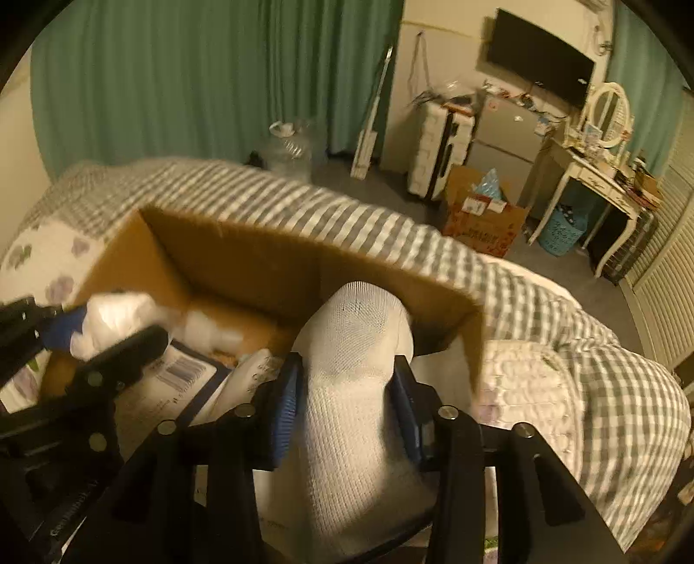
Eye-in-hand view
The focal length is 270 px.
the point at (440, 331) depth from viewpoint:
13.9 centimeters
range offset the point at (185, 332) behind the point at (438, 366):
4.6 centimeters
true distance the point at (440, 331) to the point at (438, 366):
2.0 centimeters
